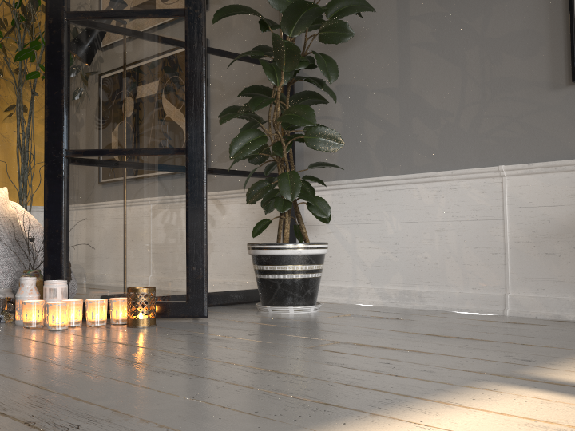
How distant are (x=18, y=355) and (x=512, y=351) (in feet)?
4.40

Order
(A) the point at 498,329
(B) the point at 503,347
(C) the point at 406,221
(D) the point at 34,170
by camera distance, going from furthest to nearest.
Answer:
1. (D) the point at 34,170
2. (C) the point at 406,221
3. (A) the point at 498,329
4. (B) the point at 503,347

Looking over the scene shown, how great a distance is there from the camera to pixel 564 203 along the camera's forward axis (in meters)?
2.73

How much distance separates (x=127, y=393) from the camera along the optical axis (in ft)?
4.71

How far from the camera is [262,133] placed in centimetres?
287

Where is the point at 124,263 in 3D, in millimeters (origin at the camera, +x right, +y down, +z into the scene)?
(-634, 188, 2733)

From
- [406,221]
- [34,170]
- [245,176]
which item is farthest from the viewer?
[34,170]

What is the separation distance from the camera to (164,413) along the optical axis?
4.16ft

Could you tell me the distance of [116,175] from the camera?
2745 mm

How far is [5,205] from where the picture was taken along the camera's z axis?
3.14 meters

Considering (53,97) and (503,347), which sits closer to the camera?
(503,347)

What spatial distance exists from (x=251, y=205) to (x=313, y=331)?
1230mm

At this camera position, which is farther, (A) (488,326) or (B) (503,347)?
(A) (488,326)

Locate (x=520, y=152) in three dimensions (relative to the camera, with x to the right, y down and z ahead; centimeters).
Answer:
(93, -25, 286)

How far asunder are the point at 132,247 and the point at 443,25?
165 cm

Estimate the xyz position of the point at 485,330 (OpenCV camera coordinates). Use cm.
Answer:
(66, 38, 239)

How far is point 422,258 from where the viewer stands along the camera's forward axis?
3.17m

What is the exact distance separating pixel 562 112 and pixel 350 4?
987 millimetres

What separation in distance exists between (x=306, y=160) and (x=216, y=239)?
0.67 metres

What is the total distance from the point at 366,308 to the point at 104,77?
150cm

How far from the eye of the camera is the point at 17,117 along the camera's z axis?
16.4ft

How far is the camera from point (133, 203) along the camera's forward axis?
8.99 ft

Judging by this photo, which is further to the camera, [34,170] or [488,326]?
[34,170]
